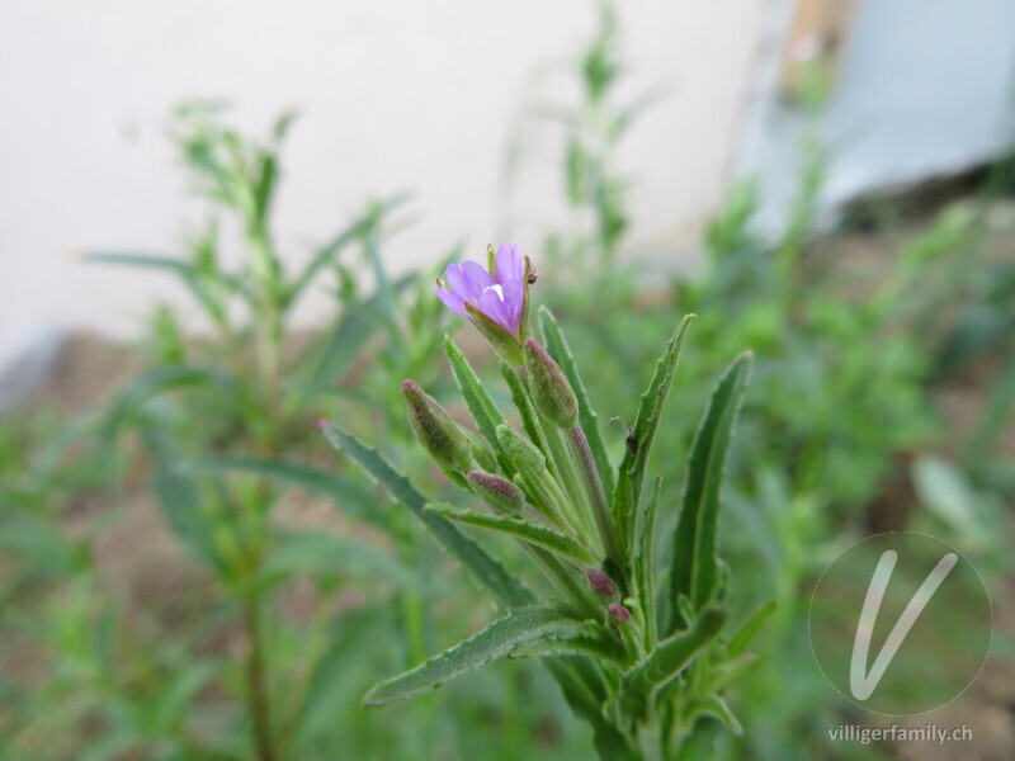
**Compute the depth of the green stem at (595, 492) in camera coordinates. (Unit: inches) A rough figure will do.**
4

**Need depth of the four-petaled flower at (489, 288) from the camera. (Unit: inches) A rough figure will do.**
3

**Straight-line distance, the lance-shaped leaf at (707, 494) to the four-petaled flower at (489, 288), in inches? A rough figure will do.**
1

